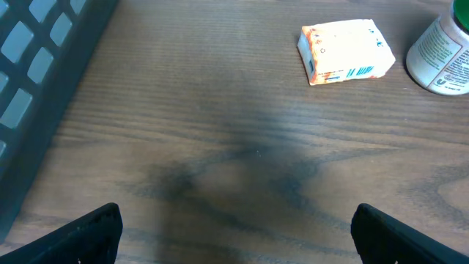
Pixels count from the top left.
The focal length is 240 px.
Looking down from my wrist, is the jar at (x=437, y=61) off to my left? No.
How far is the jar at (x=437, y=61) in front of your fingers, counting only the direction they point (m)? 0.141 metres in the pointing direction.
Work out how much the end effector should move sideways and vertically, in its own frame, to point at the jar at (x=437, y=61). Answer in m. It's 0.176 metres to the right and 0.038 metres up in the gripper's frame.
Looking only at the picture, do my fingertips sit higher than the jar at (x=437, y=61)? No.
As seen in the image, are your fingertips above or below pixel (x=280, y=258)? In the image, the fingertips are above pixel (x=280, y=258).
